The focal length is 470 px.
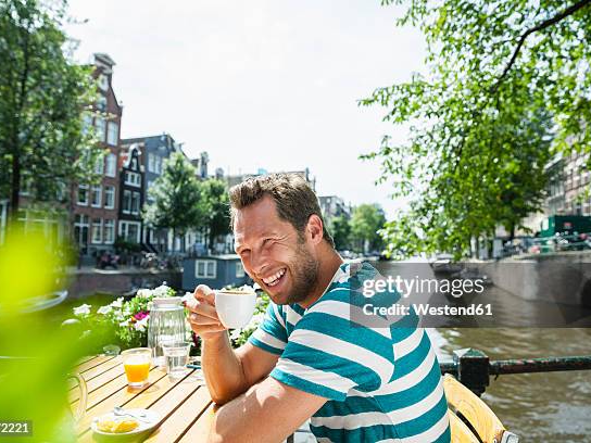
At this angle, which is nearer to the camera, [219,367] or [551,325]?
[219,367]

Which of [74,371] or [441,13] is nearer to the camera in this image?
[74,371]

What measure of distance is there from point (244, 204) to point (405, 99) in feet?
17.4

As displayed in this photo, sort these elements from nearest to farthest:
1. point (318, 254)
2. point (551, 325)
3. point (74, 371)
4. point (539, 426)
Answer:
point (74, 371)
point (318, 254)
point (551, 325)
point (539, 426)

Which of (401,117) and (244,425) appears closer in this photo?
(244,425)

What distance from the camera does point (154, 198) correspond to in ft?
96.6

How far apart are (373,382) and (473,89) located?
567 centimetres

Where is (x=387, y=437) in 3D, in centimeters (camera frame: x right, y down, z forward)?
(26, 62, 137)

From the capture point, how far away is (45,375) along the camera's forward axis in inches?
14.5

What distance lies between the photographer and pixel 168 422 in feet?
5.51

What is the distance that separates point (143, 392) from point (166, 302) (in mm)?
526

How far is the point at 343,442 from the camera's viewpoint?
141 cm

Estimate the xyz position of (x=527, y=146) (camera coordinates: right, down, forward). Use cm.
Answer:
(313, -102, 643)

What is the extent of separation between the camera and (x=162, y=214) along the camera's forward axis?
1139 inches

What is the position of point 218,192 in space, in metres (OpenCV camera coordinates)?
(-5.63, -2.11, 34.75)

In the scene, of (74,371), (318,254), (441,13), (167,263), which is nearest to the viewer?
(74,371)

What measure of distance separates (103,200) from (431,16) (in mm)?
27359

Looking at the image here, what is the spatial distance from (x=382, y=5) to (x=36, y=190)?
12.4 metres

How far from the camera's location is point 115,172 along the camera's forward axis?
101 ft

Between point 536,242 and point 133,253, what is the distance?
28.0m

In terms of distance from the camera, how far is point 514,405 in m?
8.84

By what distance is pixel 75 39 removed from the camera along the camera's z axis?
16.2 metres

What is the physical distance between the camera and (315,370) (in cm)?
123
